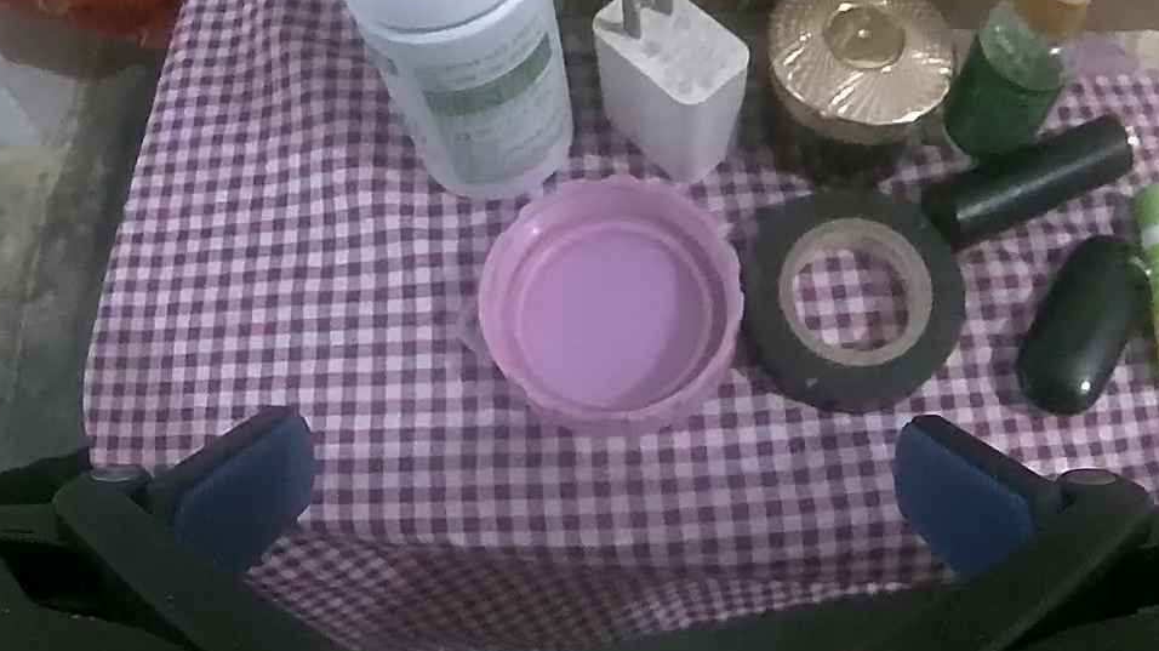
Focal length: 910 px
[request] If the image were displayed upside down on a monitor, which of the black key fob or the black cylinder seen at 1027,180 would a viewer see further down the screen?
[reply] The black cylinder.
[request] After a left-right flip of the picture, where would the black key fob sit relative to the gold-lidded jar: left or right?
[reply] Left.
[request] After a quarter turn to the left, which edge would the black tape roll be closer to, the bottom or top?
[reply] Top.
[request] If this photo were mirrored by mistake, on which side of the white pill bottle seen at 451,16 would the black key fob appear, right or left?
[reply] Left.
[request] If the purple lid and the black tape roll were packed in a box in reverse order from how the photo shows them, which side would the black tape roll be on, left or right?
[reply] Left.
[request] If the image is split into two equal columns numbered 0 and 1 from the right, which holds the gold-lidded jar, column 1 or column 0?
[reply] Column 0.
